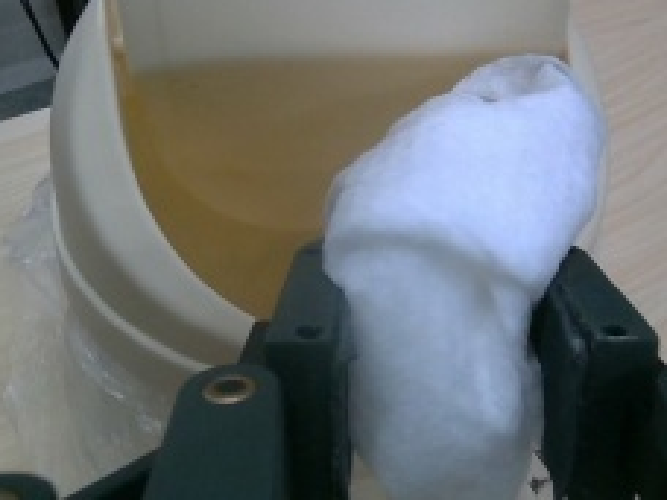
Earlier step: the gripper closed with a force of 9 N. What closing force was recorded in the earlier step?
9 N
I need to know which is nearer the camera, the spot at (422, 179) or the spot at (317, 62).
spot at (422, 179)
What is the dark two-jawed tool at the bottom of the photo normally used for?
It is used for gripping and holding objects.
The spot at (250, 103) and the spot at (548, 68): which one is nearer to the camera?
spot at (548, 68)
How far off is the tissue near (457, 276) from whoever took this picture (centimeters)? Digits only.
8.4
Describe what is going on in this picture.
A dark gripper is holding a soft, bundled white item between its two jaws. Behind it is an off-white rounded container with a tan interior, standing on a pale wood-look surface. Some clear, crinkled plastic shows at the left.
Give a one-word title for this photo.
Grasping
